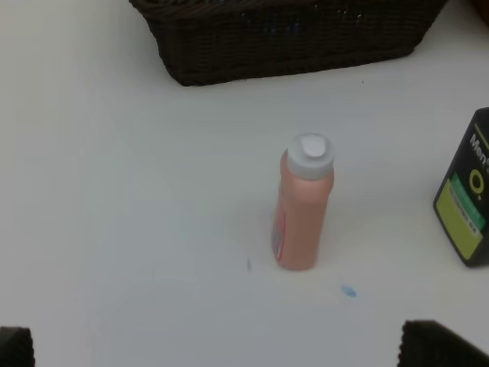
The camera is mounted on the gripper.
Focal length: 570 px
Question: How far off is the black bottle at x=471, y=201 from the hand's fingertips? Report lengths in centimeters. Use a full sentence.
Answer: The gap from the gripper tips to the black bottle at x=471, y=201 is around 32.4 centimeters.

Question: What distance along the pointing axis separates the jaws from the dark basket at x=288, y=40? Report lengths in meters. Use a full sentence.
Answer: Depth-wise, along the approach, the dark basket at x=288, y=40 lies in front of the fingers by 0.421 meters.

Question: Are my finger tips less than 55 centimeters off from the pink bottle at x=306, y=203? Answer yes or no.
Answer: yes

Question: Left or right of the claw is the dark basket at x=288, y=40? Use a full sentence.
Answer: From the hand's current position, the dark basket at x=288, y=40 is to the right.

